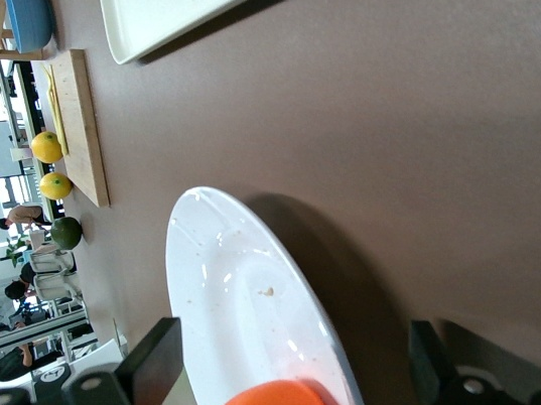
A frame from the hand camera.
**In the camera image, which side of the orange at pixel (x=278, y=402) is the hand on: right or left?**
right

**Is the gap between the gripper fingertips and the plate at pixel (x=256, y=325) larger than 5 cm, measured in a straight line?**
yep

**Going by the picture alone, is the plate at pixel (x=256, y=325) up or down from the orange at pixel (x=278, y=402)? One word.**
up

